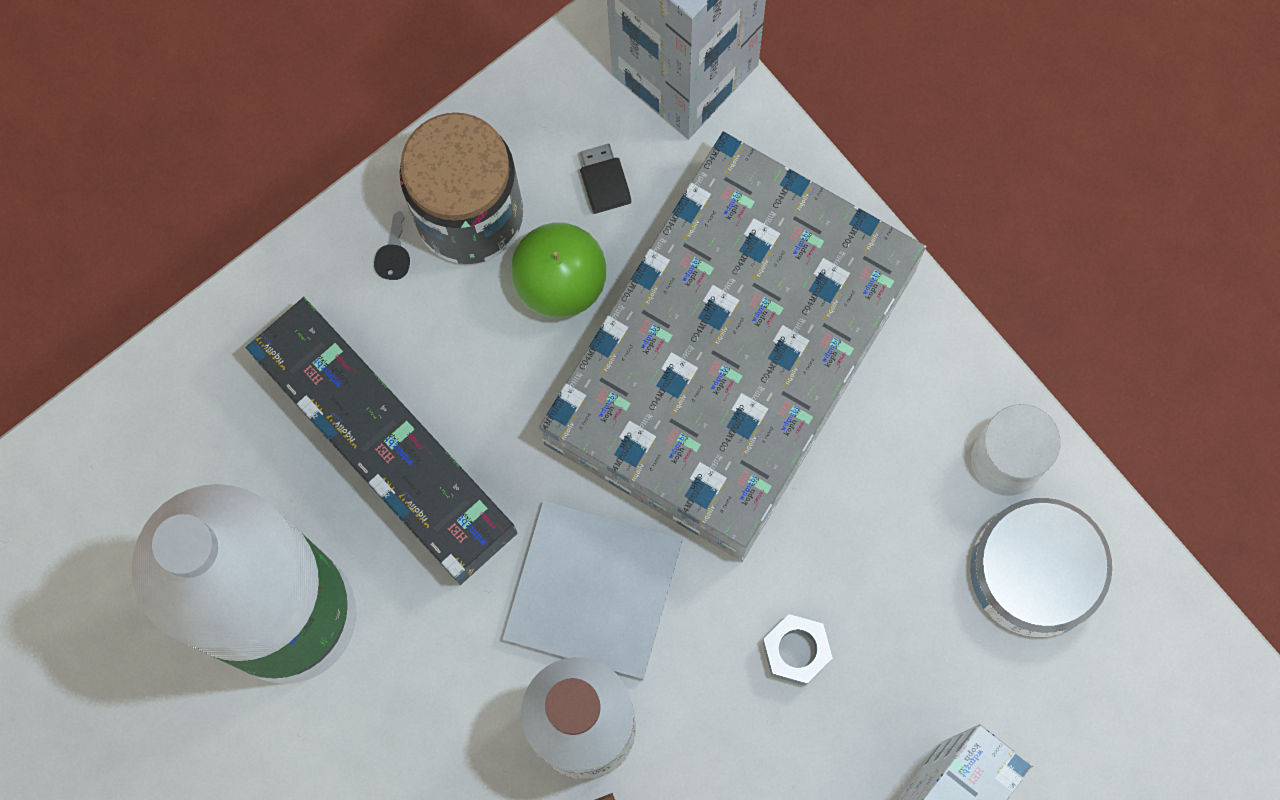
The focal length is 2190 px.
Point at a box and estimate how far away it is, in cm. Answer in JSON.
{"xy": [382, 440], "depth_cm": 137.8}
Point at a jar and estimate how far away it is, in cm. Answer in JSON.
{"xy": [461, 188], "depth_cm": 134.1}
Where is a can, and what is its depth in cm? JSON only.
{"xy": [1041, 567], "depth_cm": 136.1}
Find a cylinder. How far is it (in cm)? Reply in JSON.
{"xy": [1015, 449], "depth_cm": 134.7}
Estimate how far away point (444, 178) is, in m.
1.342
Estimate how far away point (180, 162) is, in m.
2.338
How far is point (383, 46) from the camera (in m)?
2.363
